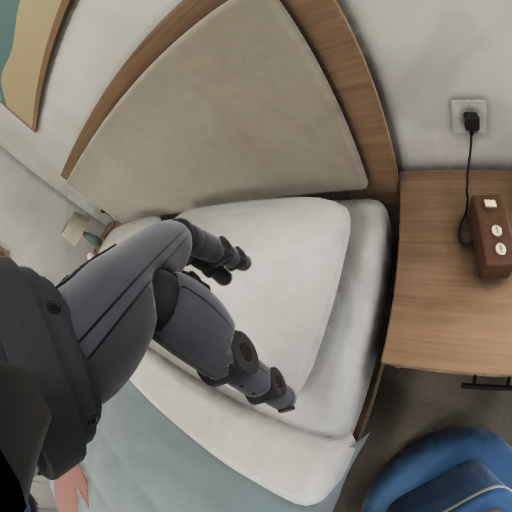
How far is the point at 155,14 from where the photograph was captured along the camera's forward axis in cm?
30.3

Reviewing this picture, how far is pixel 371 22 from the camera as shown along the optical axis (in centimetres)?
24.0

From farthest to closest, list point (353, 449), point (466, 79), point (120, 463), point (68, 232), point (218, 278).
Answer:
point (68, 232)
point (120, 463)
point (353, 449)
point (466, 79)
point (218, 278)

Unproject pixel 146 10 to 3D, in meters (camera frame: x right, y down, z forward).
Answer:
(-0.236, -0.530, 0.292)

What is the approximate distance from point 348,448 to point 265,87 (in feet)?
2.209

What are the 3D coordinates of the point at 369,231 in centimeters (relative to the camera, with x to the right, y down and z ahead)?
(24.8, -5.4, 49.1)

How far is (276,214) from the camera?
1.657 feet

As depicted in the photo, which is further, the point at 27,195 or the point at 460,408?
the point at 27,195

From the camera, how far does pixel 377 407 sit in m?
0.708

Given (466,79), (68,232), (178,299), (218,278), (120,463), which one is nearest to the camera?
(178,299)

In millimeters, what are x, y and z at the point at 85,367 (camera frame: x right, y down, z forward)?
(-43, 28, 46)

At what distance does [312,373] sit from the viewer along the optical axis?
410mm

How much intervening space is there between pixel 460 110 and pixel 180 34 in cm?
56.1

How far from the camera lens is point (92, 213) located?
70.24 inches

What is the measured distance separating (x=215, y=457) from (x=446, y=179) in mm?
809

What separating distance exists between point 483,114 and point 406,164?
24.4 cm

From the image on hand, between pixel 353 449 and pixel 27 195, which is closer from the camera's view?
pixel 353 449

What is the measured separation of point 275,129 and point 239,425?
595 millimetres

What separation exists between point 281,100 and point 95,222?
2.143m

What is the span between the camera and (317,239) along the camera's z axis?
0.434 meters

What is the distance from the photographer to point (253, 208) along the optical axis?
563 mm

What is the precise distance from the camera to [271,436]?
357 mm

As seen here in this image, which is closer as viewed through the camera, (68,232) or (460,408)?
(460,408)
